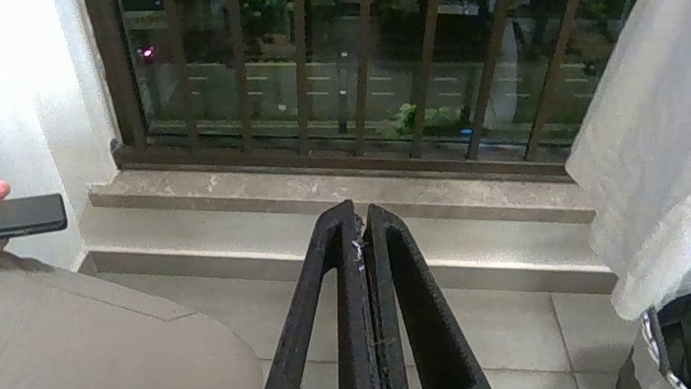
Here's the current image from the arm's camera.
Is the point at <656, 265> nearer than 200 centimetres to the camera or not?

Yep.

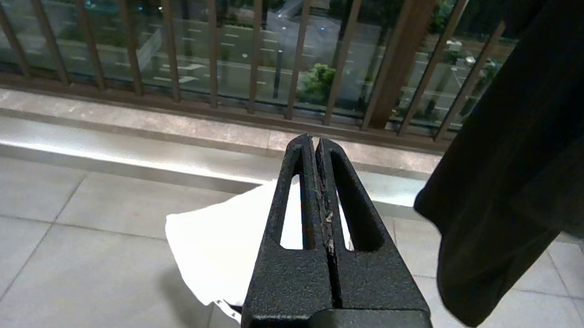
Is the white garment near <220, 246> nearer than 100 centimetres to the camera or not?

Yep.

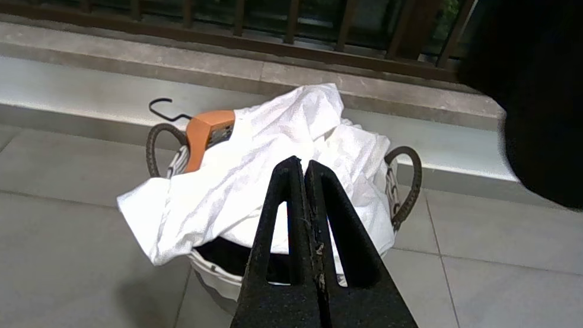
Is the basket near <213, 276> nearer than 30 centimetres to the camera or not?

Nope.

